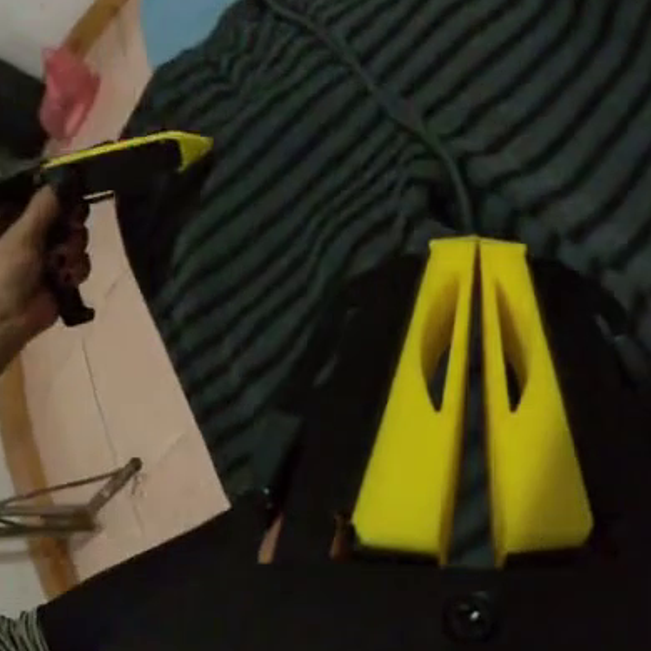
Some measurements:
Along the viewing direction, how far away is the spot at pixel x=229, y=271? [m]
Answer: about 0.39 metres
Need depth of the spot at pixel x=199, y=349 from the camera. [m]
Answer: about 0.39 metres
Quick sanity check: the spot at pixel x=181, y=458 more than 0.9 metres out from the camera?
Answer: yes
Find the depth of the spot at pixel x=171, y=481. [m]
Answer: about 1.56 metres
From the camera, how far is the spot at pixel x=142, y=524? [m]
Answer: about 1.66 metres
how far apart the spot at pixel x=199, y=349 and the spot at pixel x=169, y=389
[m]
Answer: about 1.29 metres
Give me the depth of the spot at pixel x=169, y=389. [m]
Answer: about 1.59 metres
